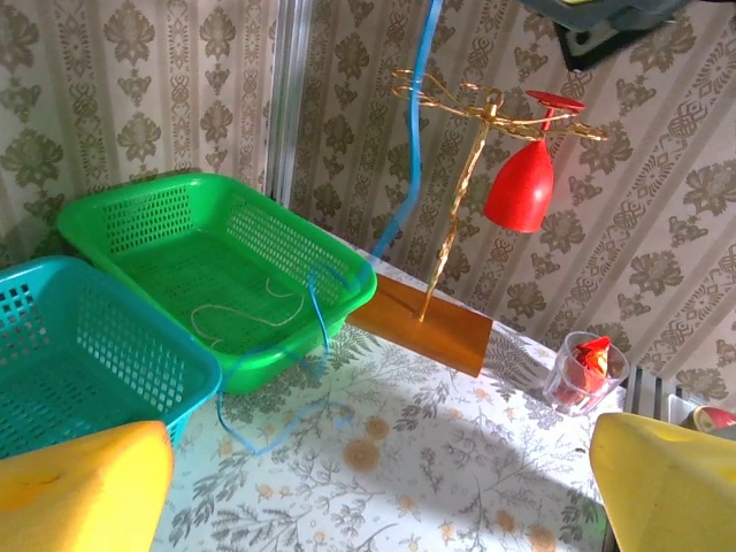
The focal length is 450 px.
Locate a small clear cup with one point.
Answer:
(588,372)

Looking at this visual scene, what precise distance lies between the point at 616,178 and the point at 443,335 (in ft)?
1.06

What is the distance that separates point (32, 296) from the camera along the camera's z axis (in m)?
0.47

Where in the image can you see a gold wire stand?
[460, 196]

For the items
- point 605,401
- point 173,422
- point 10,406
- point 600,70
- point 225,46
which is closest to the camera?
point 173,422

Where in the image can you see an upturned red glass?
[523, 185]

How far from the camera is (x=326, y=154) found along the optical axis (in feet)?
2.81

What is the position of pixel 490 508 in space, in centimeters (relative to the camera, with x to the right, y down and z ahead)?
(12.4, 24.3, 46.6)

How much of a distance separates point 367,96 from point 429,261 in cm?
31.1

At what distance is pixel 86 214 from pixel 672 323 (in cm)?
83.4

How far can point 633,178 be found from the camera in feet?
1.99

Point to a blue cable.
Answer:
(415,173)

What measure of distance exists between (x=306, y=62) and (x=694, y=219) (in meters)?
0.66

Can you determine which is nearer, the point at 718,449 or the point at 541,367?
the point at 718,449

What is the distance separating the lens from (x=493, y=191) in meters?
0.61

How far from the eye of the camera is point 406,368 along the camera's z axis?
603 millimetres

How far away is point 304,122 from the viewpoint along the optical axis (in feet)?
2.79

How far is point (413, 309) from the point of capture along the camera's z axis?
680 mm

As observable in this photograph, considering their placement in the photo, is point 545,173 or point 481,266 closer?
point 545,173

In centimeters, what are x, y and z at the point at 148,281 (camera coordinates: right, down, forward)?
(-31.2, 0.6, 62.4)

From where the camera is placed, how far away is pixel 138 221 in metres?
0.65
